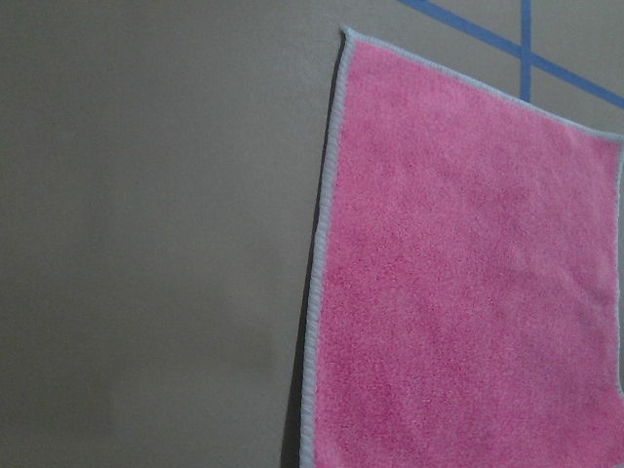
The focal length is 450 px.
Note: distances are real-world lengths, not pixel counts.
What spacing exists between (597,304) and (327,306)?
0.21 meters

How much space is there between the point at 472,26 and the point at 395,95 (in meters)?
0.09

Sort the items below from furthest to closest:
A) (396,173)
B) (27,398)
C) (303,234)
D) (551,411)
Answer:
(551,411)
(396,173)
(303,234)
(27,398)

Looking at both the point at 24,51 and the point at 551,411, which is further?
the point at 551,411

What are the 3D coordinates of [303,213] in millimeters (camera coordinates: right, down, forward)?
(-4, -12, 230)

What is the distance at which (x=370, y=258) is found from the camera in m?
0.24

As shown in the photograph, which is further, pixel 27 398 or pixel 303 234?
pixel 303 234

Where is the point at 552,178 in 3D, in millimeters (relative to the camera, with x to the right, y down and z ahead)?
(164, -39, 308)

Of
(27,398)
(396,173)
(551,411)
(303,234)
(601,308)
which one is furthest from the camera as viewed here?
(601,308)

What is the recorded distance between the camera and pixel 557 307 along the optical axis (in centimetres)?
29.1

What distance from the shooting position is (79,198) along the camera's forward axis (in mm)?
188

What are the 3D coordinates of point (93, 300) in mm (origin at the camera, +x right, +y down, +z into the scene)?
(-90, 27, 185)

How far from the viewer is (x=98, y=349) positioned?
0.603 feet

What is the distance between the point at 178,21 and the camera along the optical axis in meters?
0.21

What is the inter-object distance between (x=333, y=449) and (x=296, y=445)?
0.058 feet

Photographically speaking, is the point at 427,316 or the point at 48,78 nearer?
the point at 48,78

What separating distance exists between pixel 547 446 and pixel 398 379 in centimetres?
11.3

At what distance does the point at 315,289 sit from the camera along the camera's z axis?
22.5cm

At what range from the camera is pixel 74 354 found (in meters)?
0.18

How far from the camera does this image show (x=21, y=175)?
18.0cm

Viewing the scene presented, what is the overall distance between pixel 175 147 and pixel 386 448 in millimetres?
178

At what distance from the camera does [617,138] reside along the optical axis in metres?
0.35

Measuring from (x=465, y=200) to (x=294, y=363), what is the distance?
0.462ft
